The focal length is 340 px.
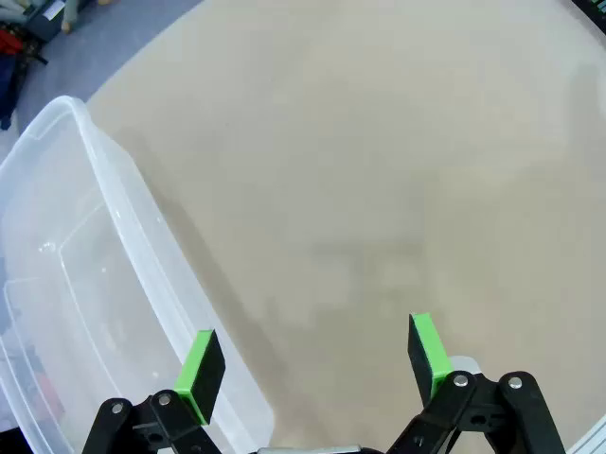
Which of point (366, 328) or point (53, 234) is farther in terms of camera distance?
point (53, 234)

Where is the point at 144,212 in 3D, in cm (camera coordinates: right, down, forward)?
(-12.5, -1.5, 25.1)

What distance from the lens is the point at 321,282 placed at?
262mm

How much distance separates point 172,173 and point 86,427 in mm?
298

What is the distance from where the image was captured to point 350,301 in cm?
25.6

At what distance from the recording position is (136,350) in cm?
28.2

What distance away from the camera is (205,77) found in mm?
308

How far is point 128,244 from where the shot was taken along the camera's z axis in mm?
180

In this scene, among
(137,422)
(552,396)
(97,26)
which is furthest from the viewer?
(97,26)

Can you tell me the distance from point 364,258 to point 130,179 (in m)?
0.199

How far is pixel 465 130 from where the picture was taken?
256 mm

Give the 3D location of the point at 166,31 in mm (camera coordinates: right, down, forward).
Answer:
(-159, -232, 329)

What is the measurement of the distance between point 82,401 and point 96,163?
268mm

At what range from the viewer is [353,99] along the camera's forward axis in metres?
0.277

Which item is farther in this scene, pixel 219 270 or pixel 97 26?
pixel 97 26

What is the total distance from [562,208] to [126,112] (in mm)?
434

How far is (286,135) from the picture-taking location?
283 mm
